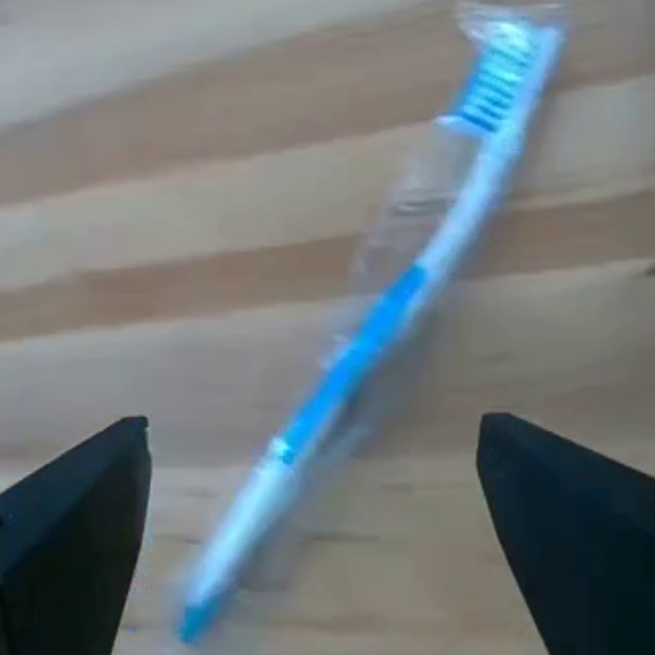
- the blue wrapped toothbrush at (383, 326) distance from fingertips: 2.8 inches.
